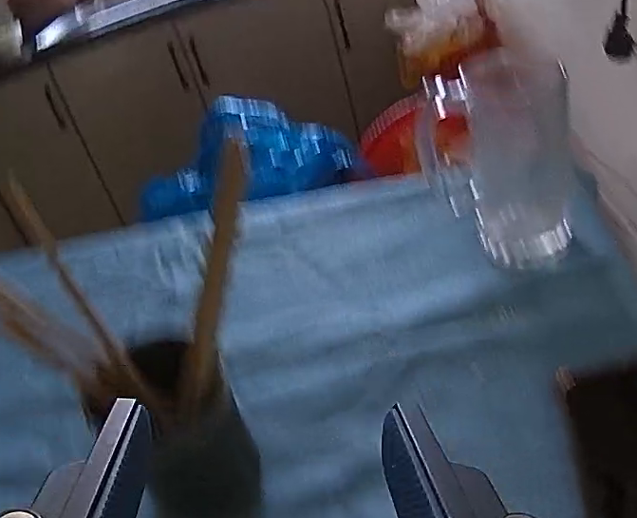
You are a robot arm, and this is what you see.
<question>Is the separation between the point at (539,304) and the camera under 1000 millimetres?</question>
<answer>yep</answer>
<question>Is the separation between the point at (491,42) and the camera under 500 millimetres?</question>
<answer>nope</answer>
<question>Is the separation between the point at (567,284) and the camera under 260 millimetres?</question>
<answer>nope</answer>
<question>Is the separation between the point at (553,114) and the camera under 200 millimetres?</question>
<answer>nope</answer>
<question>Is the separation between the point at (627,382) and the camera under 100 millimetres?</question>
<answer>nope</answer>
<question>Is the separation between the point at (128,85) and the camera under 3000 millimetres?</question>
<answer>yep</answer>
